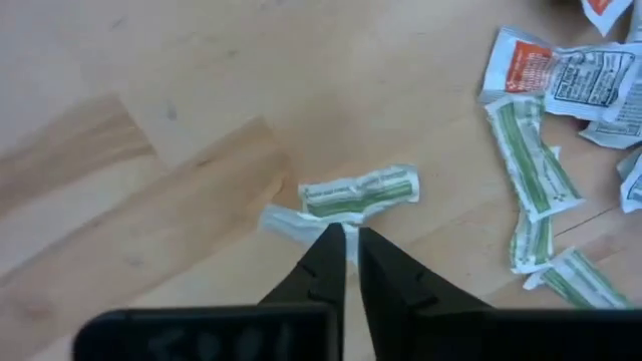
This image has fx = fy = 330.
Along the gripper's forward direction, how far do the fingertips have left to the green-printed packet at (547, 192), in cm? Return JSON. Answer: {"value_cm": 4.3}
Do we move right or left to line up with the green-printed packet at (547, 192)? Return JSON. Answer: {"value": "right"}
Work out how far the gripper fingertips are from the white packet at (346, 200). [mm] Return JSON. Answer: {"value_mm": 40}
